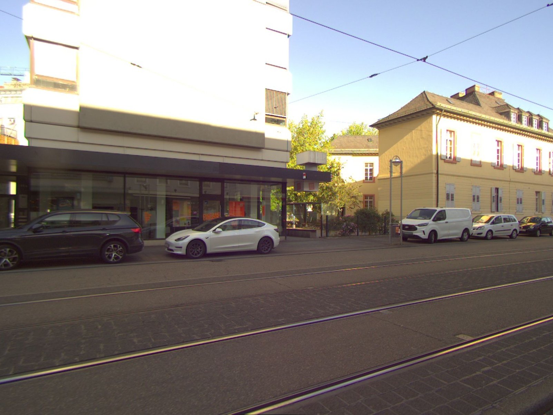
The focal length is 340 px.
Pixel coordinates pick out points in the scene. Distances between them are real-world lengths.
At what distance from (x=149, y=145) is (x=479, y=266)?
534 inches

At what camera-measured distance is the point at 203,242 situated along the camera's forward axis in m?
12.3

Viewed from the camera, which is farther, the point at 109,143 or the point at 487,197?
the point at 487,197

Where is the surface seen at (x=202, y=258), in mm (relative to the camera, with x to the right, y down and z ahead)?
(-2529, 1687, 11601)

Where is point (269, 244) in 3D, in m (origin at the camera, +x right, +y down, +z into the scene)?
(-0.30, 1.45, 13.87)

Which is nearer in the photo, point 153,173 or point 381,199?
point 153,173

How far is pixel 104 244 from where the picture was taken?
1046cm

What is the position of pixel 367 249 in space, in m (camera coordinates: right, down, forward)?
(3.83, 1.69, 14.30)

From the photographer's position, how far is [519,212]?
26.5 meters

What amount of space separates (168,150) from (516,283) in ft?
46.1

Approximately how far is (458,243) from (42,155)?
18.3m

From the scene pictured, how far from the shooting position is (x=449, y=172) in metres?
26.7

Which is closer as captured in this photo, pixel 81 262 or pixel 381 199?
pixel 81 262

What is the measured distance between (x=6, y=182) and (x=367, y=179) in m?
36.3

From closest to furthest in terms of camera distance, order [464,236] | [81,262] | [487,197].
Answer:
[81,262] < [464,236] < [487,197]

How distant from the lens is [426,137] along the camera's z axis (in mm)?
25879

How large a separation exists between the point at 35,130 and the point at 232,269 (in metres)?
10.3

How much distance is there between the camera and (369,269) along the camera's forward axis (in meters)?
8.23

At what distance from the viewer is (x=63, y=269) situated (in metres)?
9.14

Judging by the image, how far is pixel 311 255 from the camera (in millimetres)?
12298

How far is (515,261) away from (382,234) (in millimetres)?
11688

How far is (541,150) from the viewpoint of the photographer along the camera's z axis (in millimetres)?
34627

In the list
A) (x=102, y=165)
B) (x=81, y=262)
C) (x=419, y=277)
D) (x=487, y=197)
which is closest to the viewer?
(x=419, y=277)
